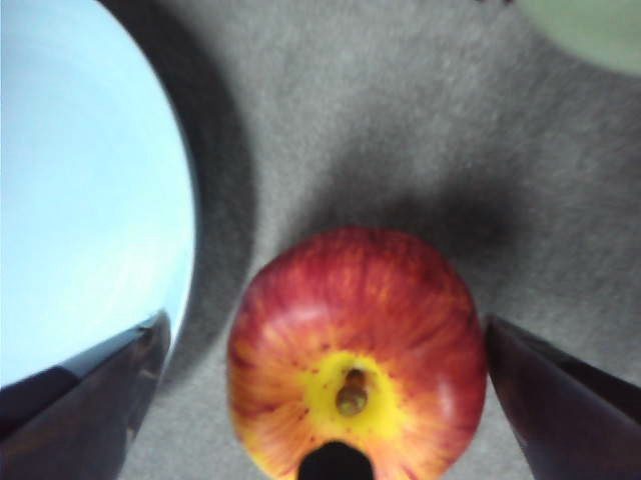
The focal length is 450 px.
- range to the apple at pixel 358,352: 0.10 meters
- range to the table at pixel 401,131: 0.16 meters
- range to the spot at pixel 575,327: 0.15 meters
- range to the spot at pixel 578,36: 0.15 meters
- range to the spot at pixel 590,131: 0.15 meters
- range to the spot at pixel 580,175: 0.15 meters
